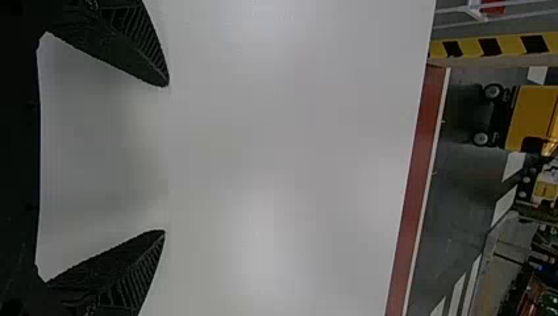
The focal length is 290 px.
<question>Determine the additional camera distance of the point at [500, 215] over the point at [333, 163].</question>
<answer>5491 millimeters</answer>
<question>What's the distance from my viewpoint to the point at [279, 84]?</question>
<answer>241 millimeters</answer>
<question>Judge whether the point at [286, 300] lies more than 400 millimeters away from the camera.</question>
<answer>no</answer>
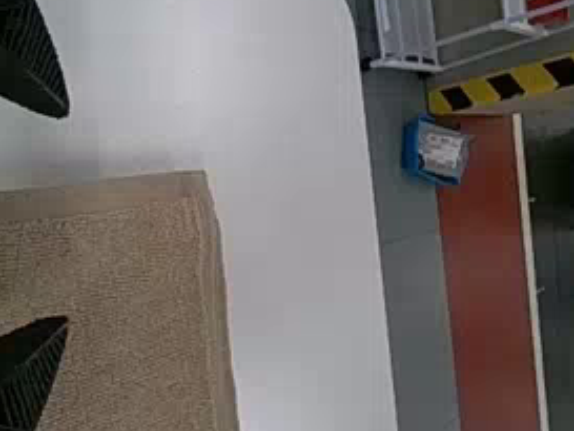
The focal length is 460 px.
<question>What's the distance from my viewpoint to the point at [404, 32]?</question>
<answer>1755 millimeters</answer>
<question>Judge whether the point at [381, 215] lies more than 3000 millimeters away from the camera.</question>
<answer>no</answer>
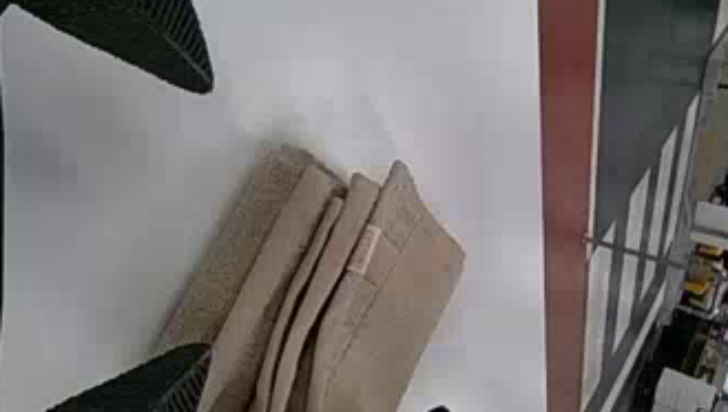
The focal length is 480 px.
<question>What's the distance from my viewpoint to the point at [718, 213]?</question>
<answer>6227 millimeters</answer>
<question>Judge whether the point at [133, 300] lies more than 100 millimeters away from the camera.</question>
<answer>yes</answer>
